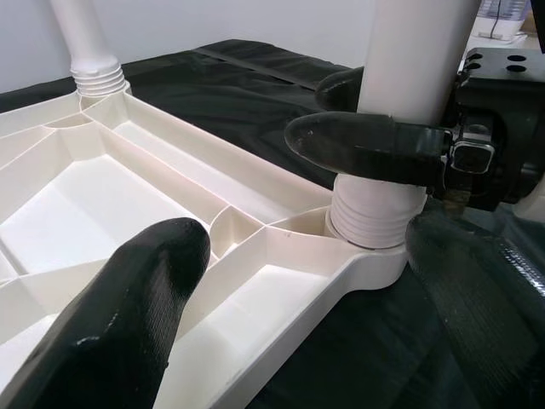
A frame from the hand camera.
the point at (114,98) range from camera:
369 millimeters.
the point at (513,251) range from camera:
69 millimeters.
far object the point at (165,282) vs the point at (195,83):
The point at (195,83).
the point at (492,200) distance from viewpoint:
133 millimeters.
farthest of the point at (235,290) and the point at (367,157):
The point at (235,290).
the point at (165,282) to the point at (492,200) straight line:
124 millimeters.
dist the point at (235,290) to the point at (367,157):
112 millimeters.
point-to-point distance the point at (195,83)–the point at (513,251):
536 millimeters.
